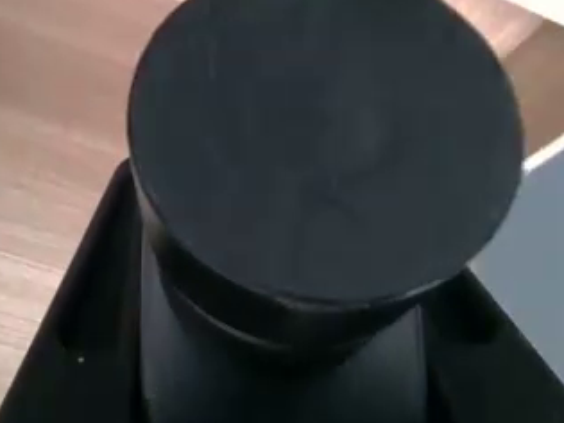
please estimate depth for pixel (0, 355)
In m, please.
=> 0.39
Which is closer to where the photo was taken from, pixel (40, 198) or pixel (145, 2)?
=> pixel (40, 198)
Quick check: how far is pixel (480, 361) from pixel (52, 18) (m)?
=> 0.56
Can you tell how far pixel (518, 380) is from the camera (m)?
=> 0.08
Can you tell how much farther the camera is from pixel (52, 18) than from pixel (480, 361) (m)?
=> 0.45
